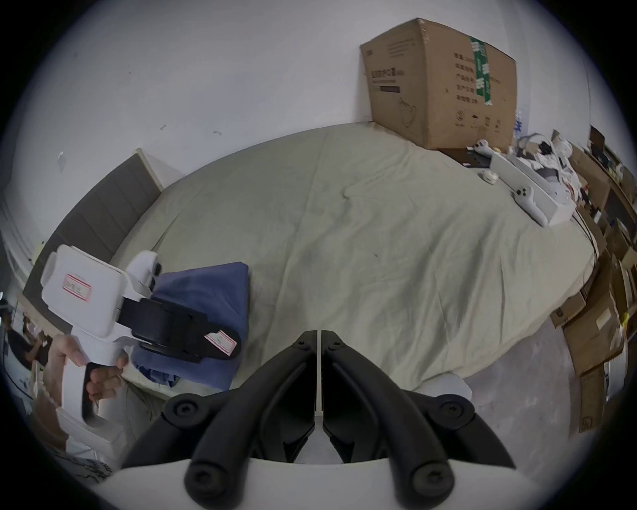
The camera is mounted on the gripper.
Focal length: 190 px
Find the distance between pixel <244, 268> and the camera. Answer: 26.3 centimeters
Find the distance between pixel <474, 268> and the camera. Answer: 22.0 centimeters
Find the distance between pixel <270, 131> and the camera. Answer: 93.1 centimeters
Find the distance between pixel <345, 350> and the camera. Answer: 8.1 centimeters
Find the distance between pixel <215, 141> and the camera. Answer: 90.5 centimeters
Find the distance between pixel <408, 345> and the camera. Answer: 18.4 centimeters
